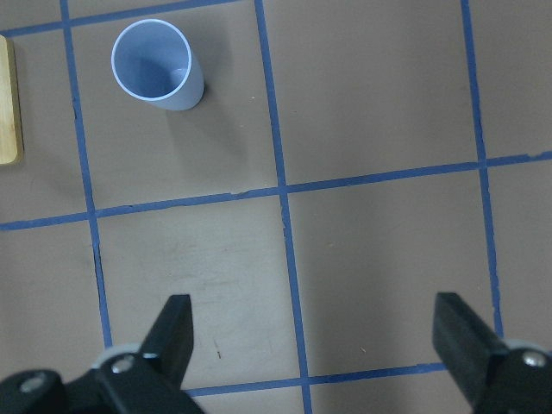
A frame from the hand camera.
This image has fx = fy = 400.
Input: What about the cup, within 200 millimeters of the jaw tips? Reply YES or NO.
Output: NO
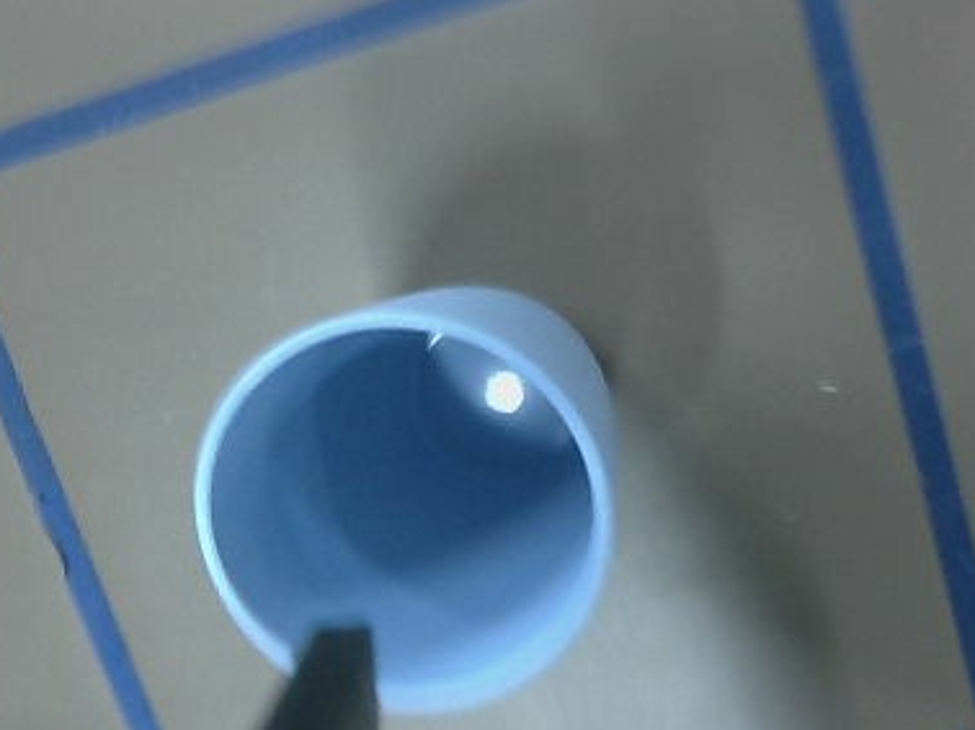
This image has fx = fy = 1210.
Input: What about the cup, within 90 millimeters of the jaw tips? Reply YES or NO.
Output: NO
